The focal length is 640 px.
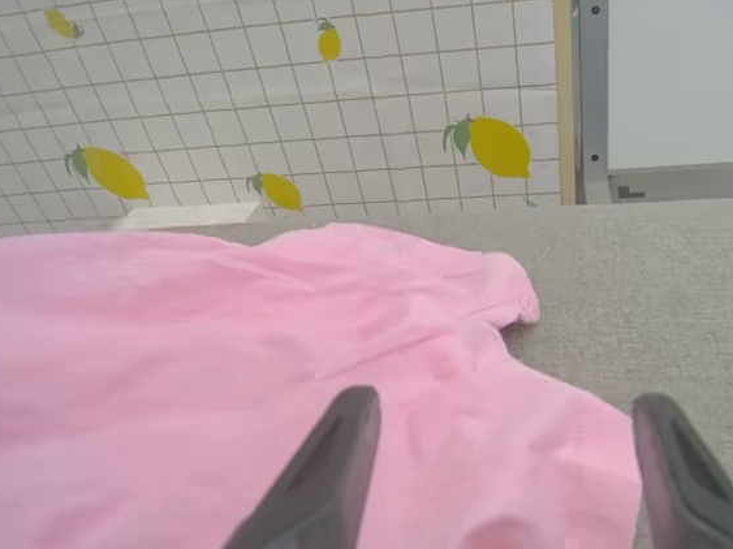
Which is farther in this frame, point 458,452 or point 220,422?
point 220,422

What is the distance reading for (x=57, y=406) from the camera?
0.224m

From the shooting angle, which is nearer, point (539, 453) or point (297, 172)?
point (539, 453)

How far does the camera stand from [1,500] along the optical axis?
0.636 ft

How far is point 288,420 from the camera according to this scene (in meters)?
0.221

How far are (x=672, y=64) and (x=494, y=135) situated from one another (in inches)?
11.09

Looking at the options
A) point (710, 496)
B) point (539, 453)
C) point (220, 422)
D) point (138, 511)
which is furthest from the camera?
point (220, 422)

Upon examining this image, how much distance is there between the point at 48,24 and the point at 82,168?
0.673 feet

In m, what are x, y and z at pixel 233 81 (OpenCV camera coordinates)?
(-0.165, -0.249, 0.916)

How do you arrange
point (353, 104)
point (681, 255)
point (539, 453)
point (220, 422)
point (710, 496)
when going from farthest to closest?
point (353, 104)
point (681, 255)
point (220, 422)
point (539, 453)
point (710, 496)

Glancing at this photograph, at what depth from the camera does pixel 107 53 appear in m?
0.941

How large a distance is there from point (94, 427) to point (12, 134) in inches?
38.05

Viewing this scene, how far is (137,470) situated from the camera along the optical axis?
20.3 centimetres

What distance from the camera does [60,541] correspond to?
18.6cm

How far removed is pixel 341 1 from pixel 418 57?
108 mm

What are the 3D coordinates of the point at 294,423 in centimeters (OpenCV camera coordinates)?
(-2.3, 5.0, 22.0)

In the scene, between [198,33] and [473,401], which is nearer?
[473,401]

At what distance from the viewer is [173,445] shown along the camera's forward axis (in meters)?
0.213

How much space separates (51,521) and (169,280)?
106mm

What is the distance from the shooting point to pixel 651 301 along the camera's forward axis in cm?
28.7

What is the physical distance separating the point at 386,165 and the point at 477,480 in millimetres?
785

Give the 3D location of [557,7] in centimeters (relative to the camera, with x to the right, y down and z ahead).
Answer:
(22.4, -31.0, 75.6)

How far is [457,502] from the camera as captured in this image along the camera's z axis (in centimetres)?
16.4
